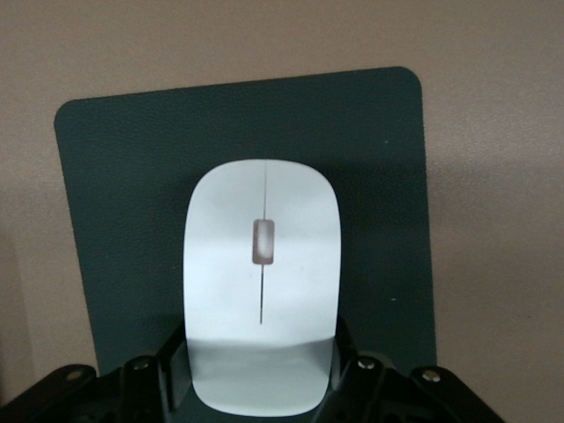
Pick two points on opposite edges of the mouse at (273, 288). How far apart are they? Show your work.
Actual size ≈ 6.2 cm
Opposite edges: (183, 288), (338, 288)
Size in pixels = 338 - 183 = 155 px
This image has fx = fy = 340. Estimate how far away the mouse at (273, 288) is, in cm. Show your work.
Depth = focal length × actual size / size in pixels = 340 × 6.2 / 155 = 13.6 cm
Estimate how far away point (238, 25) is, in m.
0.149
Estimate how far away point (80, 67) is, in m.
0.147
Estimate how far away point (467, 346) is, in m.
0.171
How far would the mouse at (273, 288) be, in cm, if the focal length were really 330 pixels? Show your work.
Depth = focal length × actual size / size in pixels = 330 × 6.2 / 155 = 13.2 cm
